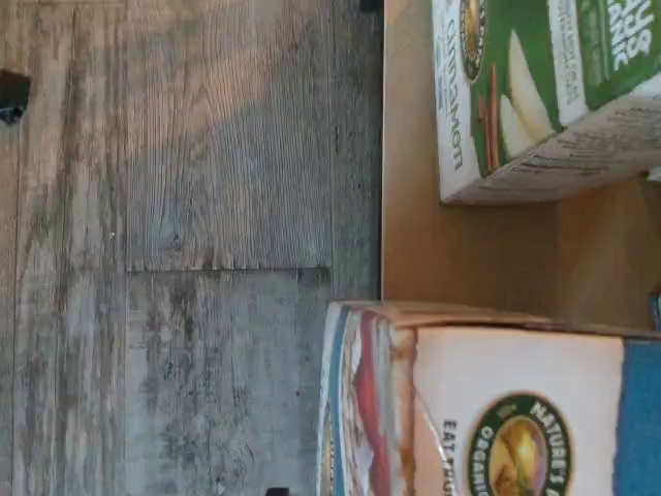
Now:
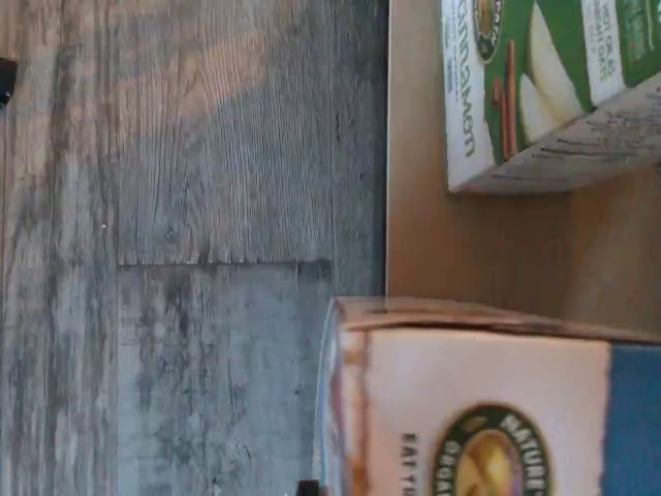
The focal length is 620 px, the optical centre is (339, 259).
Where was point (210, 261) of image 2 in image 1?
[214, 268]
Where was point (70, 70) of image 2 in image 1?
[81, 85]
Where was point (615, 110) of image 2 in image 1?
[581, 130]
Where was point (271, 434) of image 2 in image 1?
[272, 434]
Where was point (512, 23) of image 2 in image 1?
[494, 47]
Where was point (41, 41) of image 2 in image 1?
[53, 57]
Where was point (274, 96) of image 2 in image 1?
[275, 109]
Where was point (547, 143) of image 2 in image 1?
[526, 158]
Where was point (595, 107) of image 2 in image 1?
[563, 128]
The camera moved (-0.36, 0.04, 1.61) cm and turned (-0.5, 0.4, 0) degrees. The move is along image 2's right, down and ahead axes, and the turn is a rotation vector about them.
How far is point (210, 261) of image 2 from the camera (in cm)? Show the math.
Match in image 1: (214, 268)
Lens distortion: small
Without the rotation = (214, 268) rotated by (0.5, -0.4, 0) degrees = (210, 263)
Parallax in y = 263 - 261 = 2 px, too small to triangulate
Depth ≈ 38.8 cm
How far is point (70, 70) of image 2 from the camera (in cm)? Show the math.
Match in image 1: (81, 85)
Lens distortion: small
Without the rotation = (81, 85) rotated by (0.5, -0.4, 0) degrees = (75, 79)
Parallax in y = 79 - 70 = 9 px, too small to triangulate
Depth ≈ 39.3 cm
